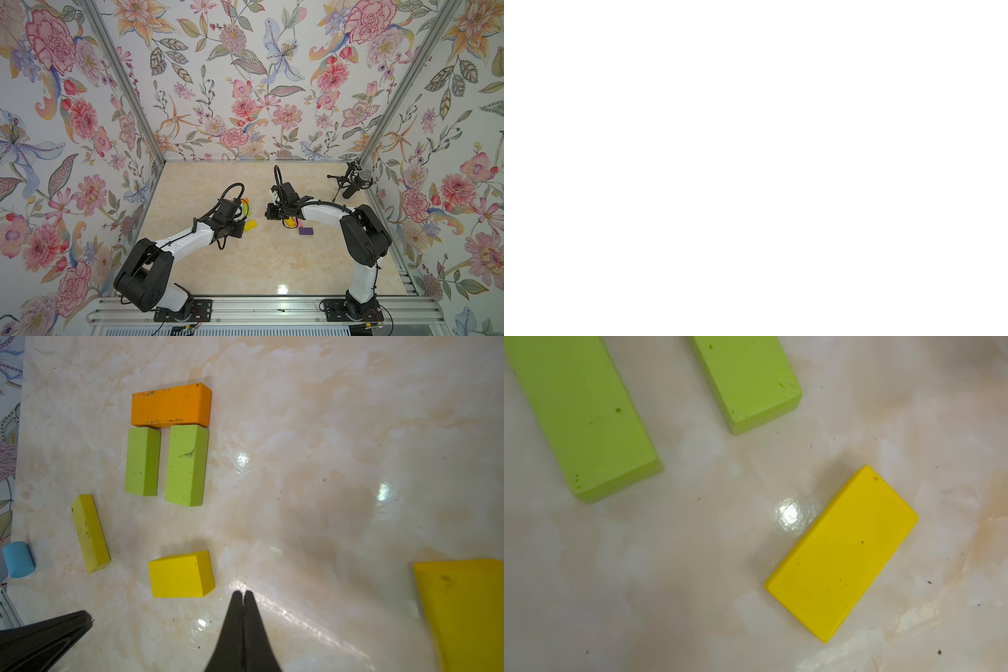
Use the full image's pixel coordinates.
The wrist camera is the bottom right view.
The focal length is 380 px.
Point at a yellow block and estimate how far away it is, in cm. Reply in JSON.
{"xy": [841, 552], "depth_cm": 14.2}
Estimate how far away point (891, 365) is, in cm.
17.2
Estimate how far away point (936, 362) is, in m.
0.18
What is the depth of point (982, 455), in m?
0.18
